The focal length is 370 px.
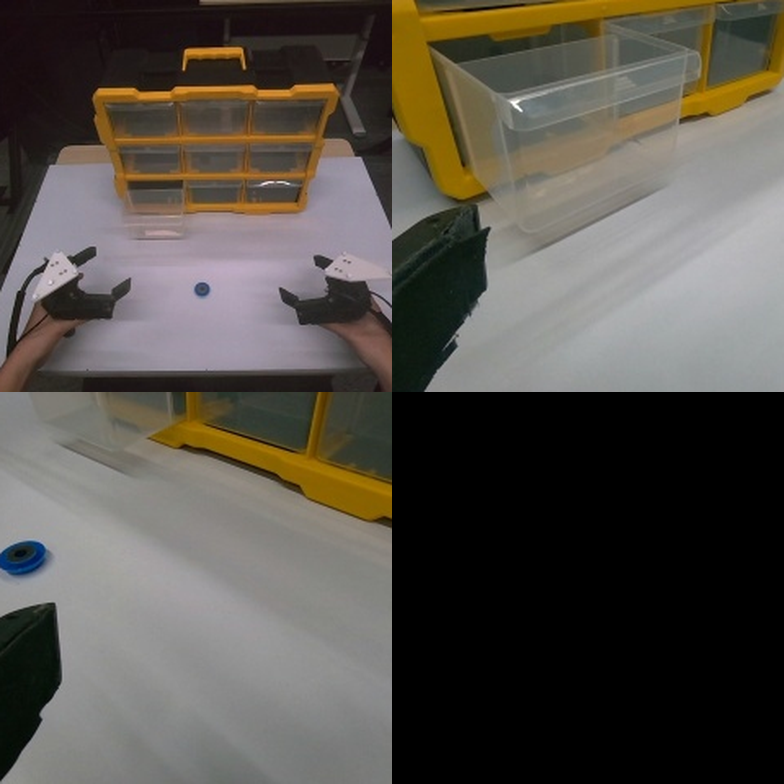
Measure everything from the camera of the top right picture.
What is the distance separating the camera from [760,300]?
7.39 inches

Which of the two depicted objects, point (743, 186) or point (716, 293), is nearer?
point (716, 293)

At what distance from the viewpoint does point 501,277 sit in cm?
21.4

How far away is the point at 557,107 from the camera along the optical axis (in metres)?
0.162

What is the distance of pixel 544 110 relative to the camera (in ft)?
0.523

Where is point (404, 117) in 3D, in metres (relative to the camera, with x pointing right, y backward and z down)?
(-0.100, -0.218, -0.043)

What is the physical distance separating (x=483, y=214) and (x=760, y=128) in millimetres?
267

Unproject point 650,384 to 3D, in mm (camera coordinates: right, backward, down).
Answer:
(27, -158, 81)

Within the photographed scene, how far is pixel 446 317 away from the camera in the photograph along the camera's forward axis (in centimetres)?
7.6

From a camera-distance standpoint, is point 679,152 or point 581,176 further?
point 679,152

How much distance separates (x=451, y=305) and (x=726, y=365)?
0.439 feet

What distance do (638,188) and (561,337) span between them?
13.2 cm

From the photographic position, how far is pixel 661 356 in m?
0.168

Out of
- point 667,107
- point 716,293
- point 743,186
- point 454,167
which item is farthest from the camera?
point 743,186

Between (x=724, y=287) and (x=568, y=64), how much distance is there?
0.170 m

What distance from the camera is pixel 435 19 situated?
20.9cm

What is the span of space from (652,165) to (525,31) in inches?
4.68

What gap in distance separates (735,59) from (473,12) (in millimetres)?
267

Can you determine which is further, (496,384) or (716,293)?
(716,293)

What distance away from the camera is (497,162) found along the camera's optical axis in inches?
7.72

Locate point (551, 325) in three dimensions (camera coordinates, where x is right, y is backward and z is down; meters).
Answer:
(-0.017, -0.186, 0.064)

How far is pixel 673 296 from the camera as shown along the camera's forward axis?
0.195 metres

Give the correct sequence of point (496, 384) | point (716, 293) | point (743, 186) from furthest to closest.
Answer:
point (743, 186), point (716, 293), point (496, 384)
